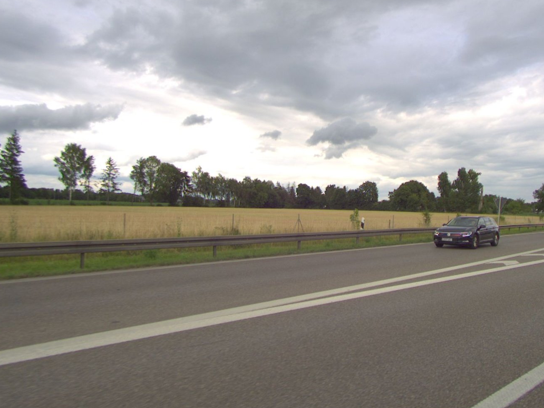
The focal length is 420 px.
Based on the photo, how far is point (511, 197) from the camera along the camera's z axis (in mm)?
35037

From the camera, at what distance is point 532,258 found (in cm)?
1369

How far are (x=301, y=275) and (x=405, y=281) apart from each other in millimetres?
2377

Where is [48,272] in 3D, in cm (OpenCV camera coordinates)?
(-515, 152, 980)

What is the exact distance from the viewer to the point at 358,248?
16.9 m

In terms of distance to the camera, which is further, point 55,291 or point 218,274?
point 218,274

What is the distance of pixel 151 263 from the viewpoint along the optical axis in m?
11.5

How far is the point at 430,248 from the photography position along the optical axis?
17172 mm

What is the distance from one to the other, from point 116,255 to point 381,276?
8.44m

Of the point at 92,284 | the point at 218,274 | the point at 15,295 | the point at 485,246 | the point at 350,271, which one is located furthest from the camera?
the point at 485,246

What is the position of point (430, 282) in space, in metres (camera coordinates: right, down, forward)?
(3.40, 1.62, 8.73)

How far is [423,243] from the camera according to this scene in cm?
1958

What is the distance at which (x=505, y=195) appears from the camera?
35.3 metres

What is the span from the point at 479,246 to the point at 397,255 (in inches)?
239

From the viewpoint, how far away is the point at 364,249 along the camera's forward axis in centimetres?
1652

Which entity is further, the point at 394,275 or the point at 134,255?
the point at 134,255

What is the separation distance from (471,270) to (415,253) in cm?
457

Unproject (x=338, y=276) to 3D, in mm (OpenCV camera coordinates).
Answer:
(1565, 1625, 9613)

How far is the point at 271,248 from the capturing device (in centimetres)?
1667

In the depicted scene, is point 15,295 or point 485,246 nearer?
point 15,295

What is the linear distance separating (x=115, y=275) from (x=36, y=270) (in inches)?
76.5

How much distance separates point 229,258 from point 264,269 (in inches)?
103

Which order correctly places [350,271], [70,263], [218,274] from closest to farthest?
[218,274] → [350,271] → [70,263]
